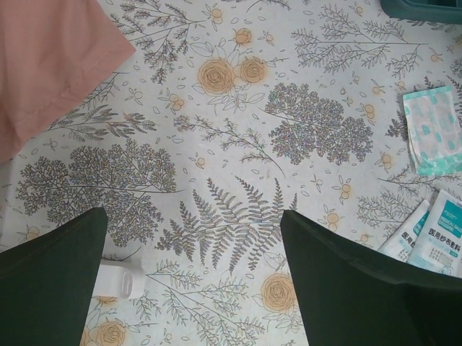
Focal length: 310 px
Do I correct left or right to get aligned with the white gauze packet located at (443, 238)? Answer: Measured against the claw, the white gauze packet located at (443, 238) lies right.
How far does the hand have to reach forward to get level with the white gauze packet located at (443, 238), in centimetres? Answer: The approach depth from the fingertips to the white gauze packet located at (443, 238) is about 8.6 cm.
